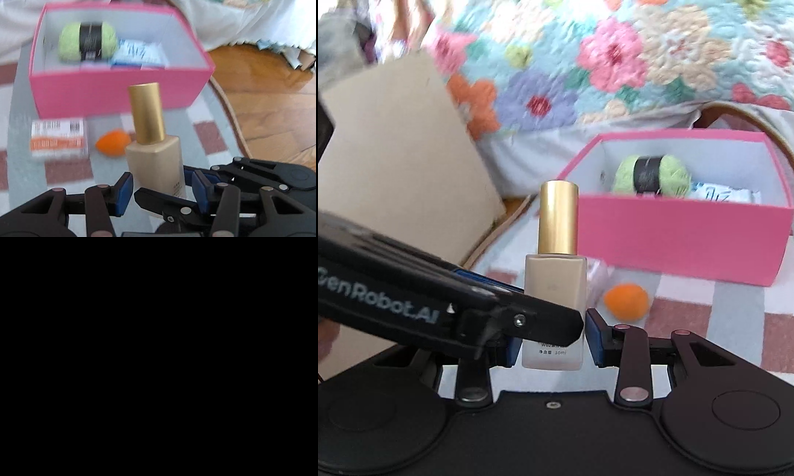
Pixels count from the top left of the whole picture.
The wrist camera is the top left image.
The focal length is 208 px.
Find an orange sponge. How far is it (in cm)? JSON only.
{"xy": [113, 141], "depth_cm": 29.7}
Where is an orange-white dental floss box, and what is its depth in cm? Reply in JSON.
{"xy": [59, 140], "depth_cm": 26.6}
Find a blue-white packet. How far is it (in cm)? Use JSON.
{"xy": [140, 55], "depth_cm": 42.8}
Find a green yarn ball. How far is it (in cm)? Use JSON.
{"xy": [88, 41], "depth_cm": 34.1}
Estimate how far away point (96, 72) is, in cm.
25.2
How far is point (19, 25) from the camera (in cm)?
32.6
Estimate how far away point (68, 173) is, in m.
0.277
